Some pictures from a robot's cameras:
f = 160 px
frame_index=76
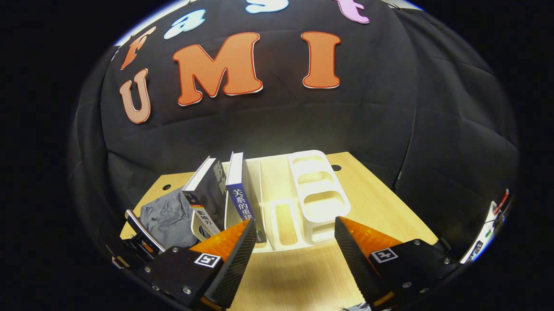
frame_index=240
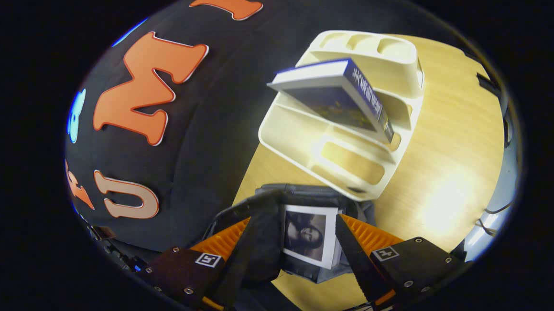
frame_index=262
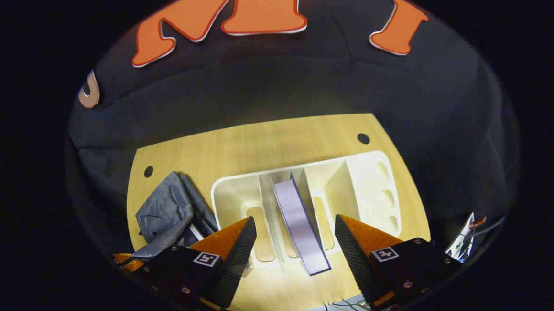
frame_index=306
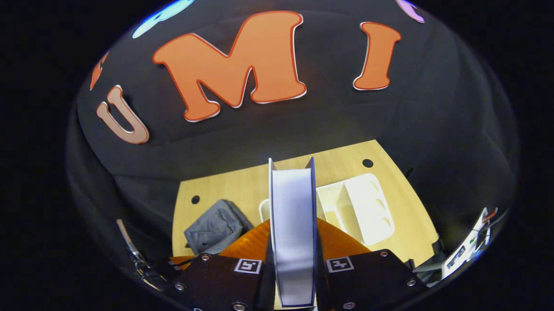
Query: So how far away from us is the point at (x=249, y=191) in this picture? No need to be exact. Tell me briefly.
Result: I'd say 64 centimeters.
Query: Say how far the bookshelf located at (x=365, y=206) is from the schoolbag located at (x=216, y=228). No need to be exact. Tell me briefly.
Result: 49 centimeters or so.
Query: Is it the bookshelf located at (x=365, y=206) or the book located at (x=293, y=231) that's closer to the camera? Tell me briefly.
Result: Going with the book.
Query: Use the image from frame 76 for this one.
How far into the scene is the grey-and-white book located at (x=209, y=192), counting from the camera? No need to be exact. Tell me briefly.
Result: It's about 30 centimeters away.
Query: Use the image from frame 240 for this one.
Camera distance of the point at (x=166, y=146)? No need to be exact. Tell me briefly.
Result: Maybe 39 centimeters.
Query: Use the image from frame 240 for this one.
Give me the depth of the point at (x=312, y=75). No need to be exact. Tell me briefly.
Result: Somewhere near 16 centimeters.
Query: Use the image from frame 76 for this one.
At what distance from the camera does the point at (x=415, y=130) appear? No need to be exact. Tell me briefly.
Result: The point at (x=415, y=130) sits about 59 centimeters away.
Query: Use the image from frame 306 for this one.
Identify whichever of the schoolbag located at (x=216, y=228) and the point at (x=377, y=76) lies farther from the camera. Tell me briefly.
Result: The schoolbag located at (x=216, y=228), by depth.
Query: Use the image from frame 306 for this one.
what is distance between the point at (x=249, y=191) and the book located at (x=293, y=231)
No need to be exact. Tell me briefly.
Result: Roughly 56 centimeters.
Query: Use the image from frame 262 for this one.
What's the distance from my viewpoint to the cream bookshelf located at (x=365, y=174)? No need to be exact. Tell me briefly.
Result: I'd say 27 centimeters.
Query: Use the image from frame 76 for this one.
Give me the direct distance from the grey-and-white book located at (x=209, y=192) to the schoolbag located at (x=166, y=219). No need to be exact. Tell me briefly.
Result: Around 30 centimeters.
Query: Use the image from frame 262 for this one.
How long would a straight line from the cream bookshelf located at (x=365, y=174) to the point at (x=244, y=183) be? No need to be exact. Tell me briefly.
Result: 24 centimeters
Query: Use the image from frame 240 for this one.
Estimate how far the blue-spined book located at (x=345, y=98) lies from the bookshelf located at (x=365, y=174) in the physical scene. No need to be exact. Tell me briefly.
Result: I get 22 centimeters.
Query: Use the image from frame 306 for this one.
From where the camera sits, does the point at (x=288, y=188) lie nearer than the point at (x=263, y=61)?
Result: Yes
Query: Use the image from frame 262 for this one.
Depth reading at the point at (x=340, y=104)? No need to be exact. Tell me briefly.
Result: I'd say 48 centimeters.
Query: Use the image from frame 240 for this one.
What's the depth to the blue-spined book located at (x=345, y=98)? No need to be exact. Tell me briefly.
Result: The blue-spined book located at (x=345, y=98) sits about 17 centimeters away.
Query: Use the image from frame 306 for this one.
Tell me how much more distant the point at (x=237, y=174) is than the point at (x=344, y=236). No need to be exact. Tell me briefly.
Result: It's 63 centimeters deeper.
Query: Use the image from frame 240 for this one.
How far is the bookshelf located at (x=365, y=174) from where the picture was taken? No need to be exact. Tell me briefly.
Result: The bookshelf located at (x=365, y=174) sits about 31 centimeters away.
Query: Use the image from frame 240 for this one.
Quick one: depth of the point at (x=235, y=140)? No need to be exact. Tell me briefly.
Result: Around 56 centimeters.
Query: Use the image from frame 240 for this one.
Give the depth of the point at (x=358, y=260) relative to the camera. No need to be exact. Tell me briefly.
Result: It's roughly 6 centimeters from the lens.
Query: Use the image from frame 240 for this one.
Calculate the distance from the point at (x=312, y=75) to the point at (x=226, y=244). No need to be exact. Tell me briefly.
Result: Somewhere around 21 centimeters.
